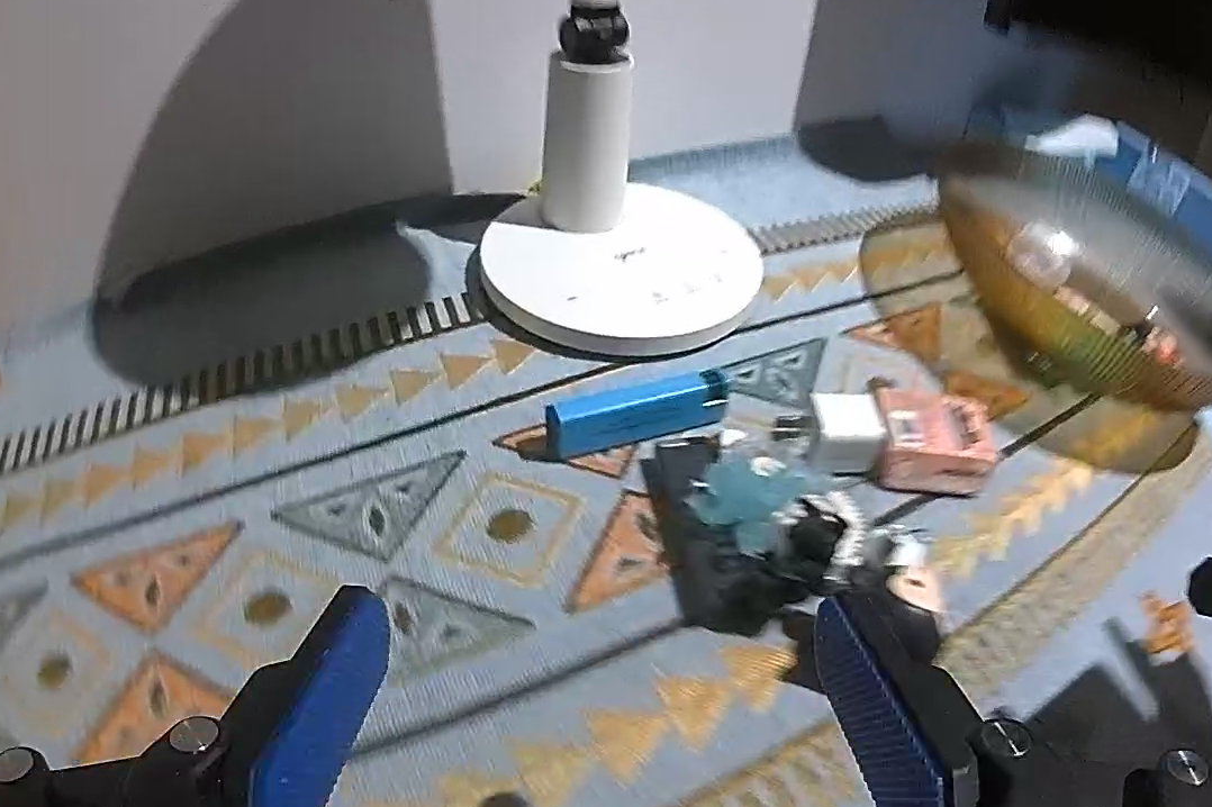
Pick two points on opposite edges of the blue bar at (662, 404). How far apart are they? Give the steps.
Actual size ≈ 8.2 cm
Edge pixels: (546, 434), (730, 388)
Size in pixels = √((730 − 546)² + (434 − 388)²) = 190 px
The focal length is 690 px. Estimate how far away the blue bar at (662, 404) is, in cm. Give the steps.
Distance from the camera = focal length × actual size ÷ size in pixels = 690 × 8.2 ÷ 190 = 29.8 cm
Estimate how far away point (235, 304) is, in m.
0.347
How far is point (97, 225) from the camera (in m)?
0.309
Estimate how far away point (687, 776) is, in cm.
19.5
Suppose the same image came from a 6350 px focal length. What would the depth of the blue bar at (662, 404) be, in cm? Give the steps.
Distance from the camera = focal length × actual size ÷ size in pixels = 6350 × 8.2 ÷ 190 = 274.1 cm
